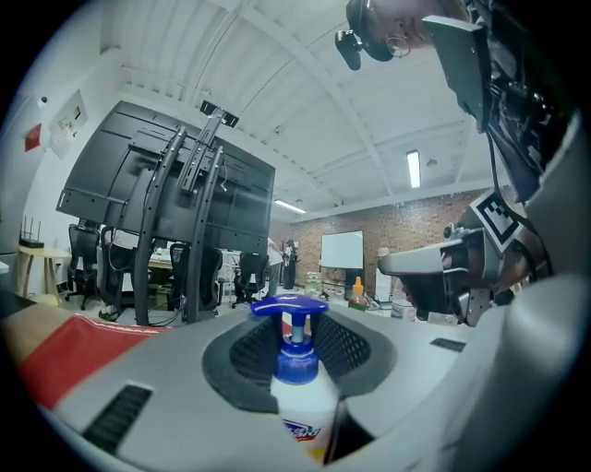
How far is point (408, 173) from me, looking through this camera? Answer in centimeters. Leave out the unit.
266

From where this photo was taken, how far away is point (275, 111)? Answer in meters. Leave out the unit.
1.67

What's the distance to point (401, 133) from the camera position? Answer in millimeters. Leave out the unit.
1715

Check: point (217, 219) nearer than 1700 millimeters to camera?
Yes.

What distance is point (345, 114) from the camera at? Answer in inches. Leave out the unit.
58

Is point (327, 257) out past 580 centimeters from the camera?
No.

